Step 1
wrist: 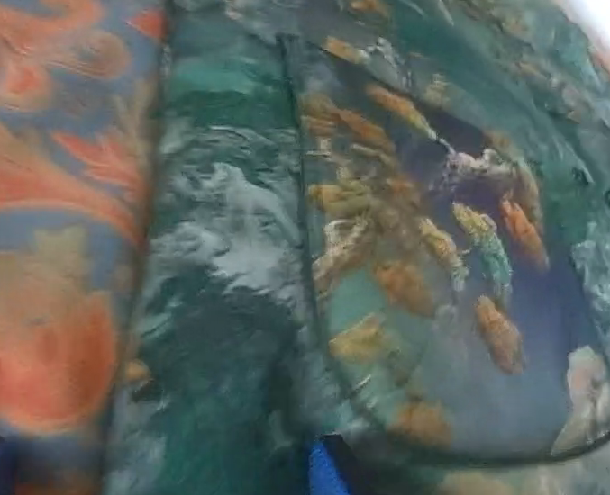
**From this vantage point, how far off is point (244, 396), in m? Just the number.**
0.116

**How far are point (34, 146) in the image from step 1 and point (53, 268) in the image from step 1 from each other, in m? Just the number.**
0.039

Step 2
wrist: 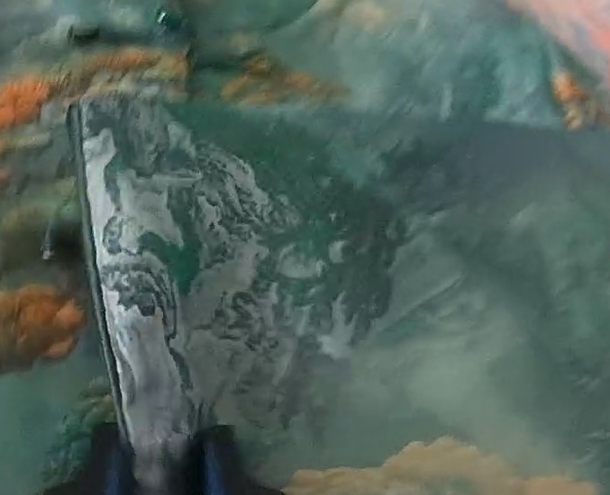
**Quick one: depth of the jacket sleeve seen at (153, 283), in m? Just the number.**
0.115

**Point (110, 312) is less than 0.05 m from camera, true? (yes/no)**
No.

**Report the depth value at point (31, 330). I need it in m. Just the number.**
0.116

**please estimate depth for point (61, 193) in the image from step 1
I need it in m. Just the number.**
0.133

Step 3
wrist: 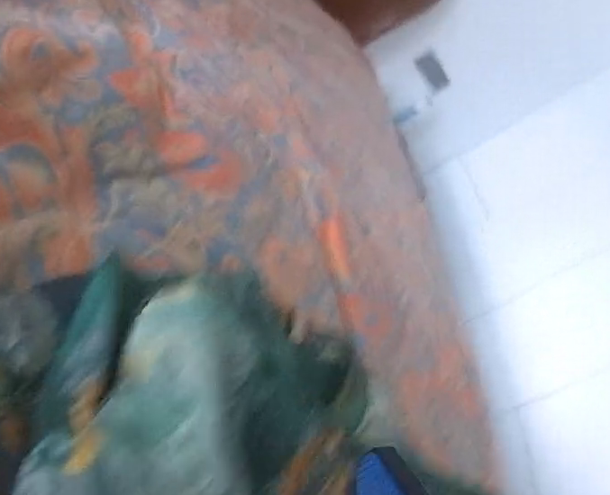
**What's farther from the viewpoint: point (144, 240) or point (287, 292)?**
point (287, 292)

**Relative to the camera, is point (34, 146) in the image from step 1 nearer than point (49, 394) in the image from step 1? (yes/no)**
No.

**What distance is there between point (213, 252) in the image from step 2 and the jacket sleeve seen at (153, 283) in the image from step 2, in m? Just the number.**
0.020

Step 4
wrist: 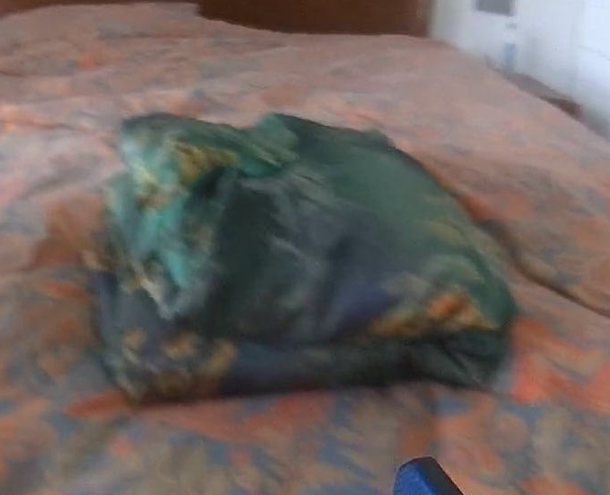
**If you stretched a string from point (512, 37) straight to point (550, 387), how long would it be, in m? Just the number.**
2.077

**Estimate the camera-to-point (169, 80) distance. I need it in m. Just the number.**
1.092

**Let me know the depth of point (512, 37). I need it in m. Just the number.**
2.034

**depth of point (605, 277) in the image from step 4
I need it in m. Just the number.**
0.457

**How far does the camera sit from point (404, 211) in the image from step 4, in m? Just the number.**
0.322

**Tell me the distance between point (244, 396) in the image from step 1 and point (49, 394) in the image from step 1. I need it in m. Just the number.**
0.043

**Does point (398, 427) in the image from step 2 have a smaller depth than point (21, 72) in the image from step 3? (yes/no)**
Yes.

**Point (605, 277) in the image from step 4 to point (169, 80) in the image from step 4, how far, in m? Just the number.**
0.914

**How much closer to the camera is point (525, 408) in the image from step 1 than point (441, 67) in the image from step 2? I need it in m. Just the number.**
0.095

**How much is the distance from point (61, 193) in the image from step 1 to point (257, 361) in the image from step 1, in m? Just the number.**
0.066

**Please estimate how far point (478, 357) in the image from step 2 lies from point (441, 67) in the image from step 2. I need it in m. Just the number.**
0.140

